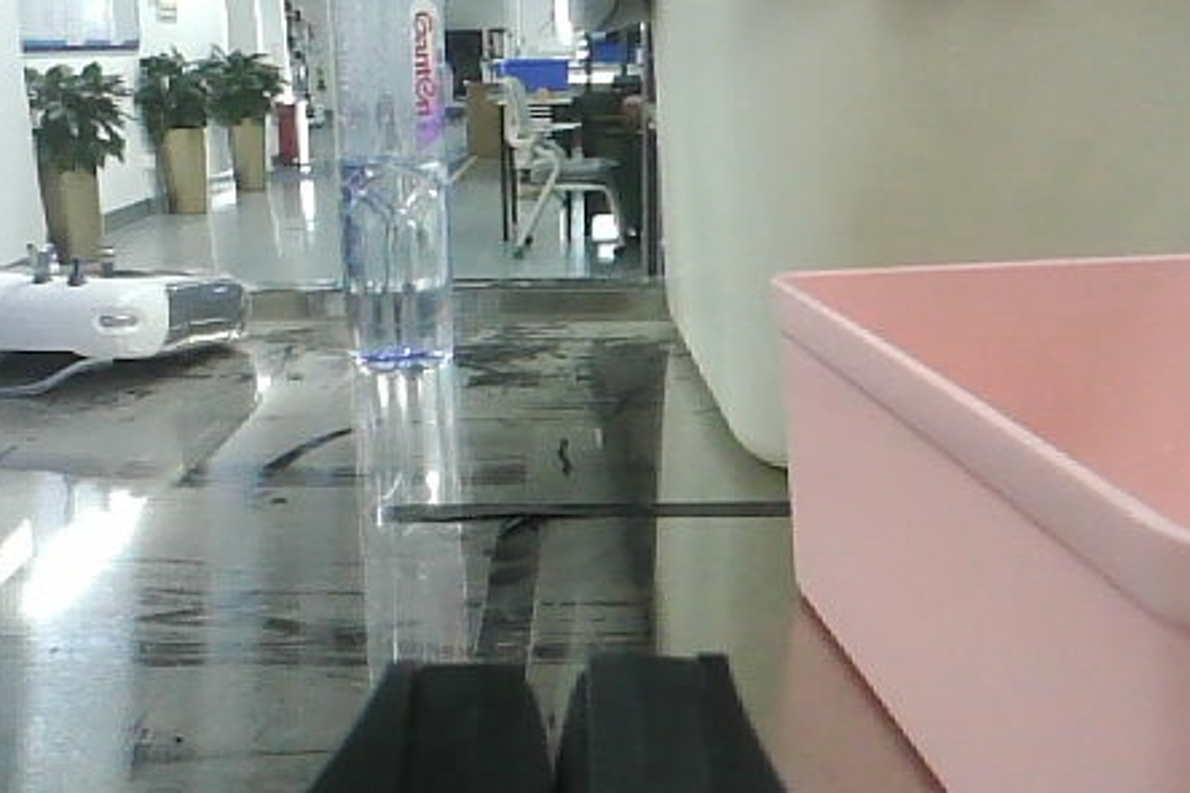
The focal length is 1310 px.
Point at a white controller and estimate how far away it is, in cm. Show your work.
Pixel: (52, 317)
Endpoints: (61, 351), (63, 276)
Apparent size = √((63 - 61)² + (351 - 276)²) = 75 px
Physical size ≈ 3.8 cm
Distance from the camera = focal length × physical size / apparent size = 1310 × 3.8 / 75 = 66.4 cm
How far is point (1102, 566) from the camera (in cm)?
21.2
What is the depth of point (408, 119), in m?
0.682
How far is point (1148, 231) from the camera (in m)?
0.484
